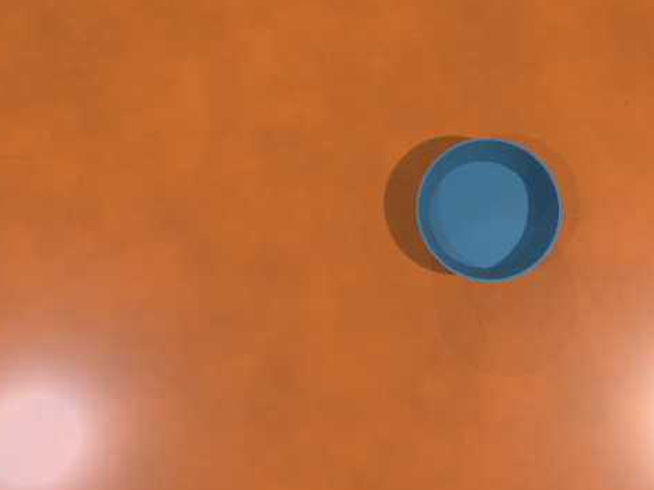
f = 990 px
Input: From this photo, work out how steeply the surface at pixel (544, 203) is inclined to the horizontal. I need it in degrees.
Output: 71°
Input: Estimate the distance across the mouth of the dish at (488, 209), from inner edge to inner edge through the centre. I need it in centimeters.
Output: 6.4 cm
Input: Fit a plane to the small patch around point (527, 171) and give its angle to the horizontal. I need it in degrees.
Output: 71°
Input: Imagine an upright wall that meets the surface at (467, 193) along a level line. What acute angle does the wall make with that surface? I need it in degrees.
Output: 90°
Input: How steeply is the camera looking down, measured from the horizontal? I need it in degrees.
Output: 85°
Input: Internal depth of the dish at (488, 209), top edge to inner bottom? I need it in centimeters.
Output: 2.1 cm
